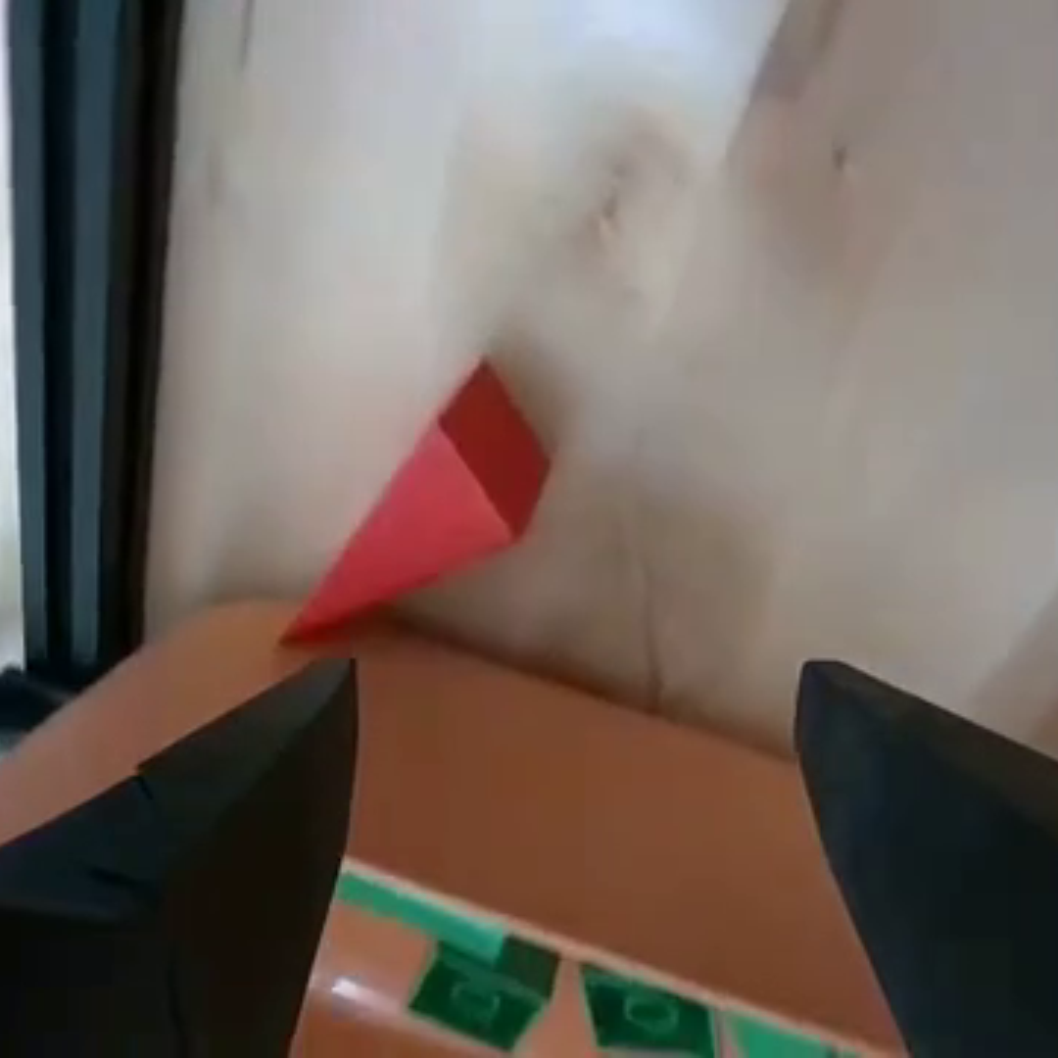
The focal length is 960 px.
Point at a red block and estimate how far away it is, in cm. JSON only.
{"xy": [454, 509], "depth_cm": 16.6}
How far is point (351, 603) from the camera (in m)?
0.185
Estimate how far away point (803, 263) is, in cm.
15.8
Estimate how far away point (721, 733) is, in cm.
21.4
